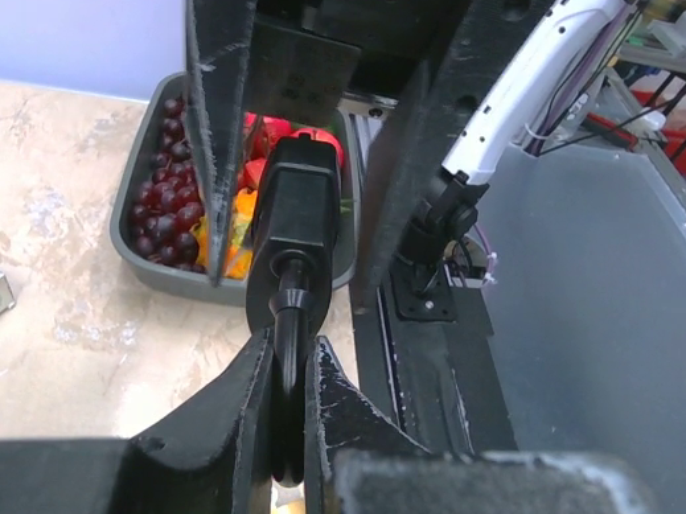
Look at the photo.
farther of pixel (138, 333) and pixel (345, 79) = pixel (138, 333)
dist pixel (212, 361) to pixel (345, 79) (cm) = 36.8
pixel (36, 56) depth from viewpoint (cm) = 70.0
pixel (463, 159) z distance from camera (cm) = 50.6
